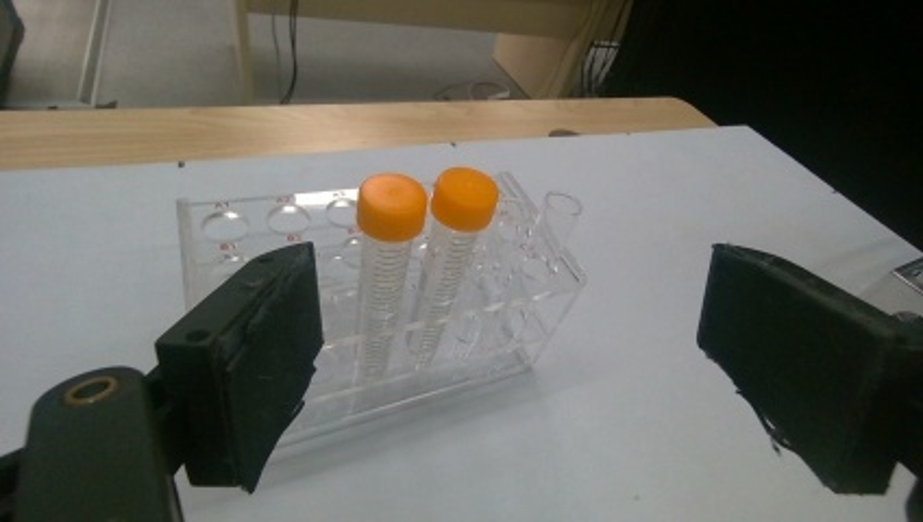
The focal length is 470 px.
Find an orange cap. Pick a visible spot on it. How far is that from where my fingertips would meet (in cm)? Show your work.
Where the fingertips would meet: pixel (501, 292), depth ≈ 11.4 cm
Orange cap: pixel (466, 192), depth ≈ 15.0 cm
Forward = object depth − fingertip depth = 15.0 − 11.4 = 3.6 cm
Right of the fingertips ≈ -0.8 cm
Down from the fingertips ≈ -2.9 cm
Total distance = √(forward² + right² + down²) = √(3.6² + (-0.8)² + (-2.9)²) = 4.7 cm
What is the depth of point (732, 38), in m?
1.13
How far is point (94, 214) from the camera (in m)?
0.26
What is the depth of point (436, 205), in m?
0.15
